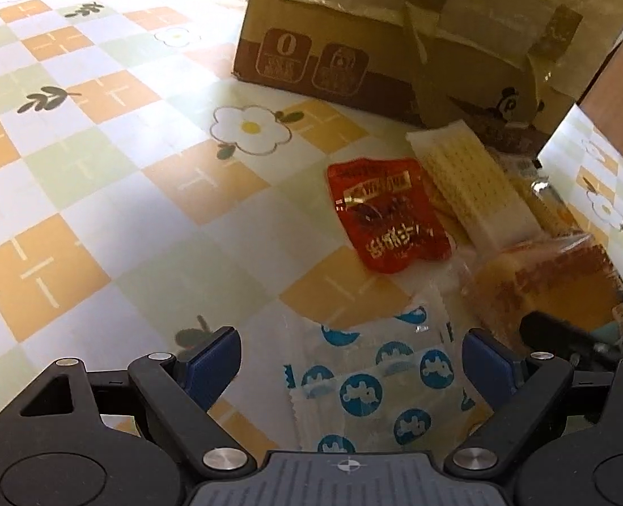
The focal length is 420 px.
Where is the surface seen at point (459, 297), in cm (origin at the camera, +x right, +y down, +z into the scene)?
(7.7, 2.4, 21.2)

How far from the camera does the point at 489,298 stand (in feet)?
0.640

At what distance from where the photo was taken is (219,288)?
18.4 centimetres

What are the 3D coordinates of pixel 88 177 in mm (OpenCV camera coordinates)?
(-119, -38, 200)

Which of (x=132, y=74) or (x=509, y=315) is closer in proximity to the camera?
(x=509, y=315)

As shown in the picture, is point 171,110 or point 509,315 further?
point 171,110

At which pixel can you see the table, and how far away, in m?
[73, 168], 0.201 m

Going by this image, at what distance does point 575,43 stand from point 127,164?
0.320 m

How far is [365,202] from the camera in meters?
0.233

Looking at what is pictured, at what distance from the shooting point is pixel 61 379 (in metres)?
0.084

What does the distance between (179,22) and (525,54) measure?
299 mm

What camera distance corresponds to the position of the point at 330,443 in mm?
149

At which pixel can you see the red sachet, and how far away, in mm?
(386, 220), 228 mm

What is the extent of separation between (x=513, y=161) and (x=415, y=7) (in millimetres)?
155

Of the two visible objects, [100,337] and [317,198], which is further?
[317,198]

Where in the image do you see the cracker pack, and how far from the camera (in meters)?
(471, 186), 0.238 meters

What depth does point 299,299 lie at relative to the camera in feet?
0.630

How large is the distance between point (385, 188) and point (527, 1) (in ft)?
0.561

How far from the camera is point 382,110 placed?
12.16 inches

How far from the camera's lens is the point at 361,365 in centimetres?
16.7

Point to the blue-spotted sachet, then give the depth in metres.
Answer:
(380, 388), 0.162 metres
